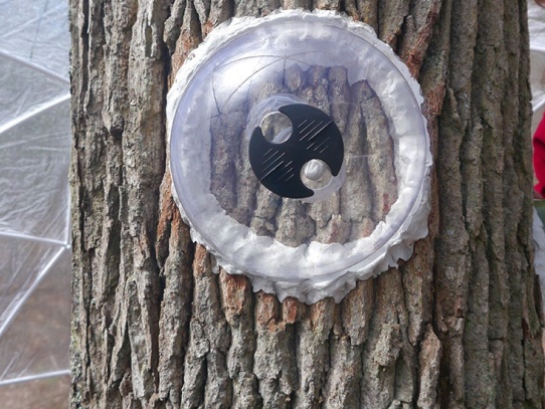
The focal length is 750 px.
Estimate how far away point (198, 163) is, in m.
0.71
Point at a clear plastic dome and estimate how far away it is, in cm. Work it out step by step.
Pixel: (300, 152)
Endpoints: (249, 19), (350, 286)
Size in the image = sqrt((350 - 249)**2 + (286 - 19)**2) = 285 px
True size ~ 26.5 cm
Distance = focal length * true size / size in the image = 750 * 26.5 / 285 = 69.7 cm
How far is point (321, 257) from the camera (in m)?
0.70
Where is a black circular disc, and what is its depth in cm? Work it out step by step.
Pixel: (296, 151)
Endpoints: (259, 180), (333, 121)
Size in the image = sqrt((333 - 259)**2 + (180 - 121)**2) = 95 px
True size ~ 8.5 cm
Distance = focal length * true size / size in the image = 750 * 8.5 / 95 = 67.1 cm
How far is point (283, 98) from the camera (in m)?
0.68
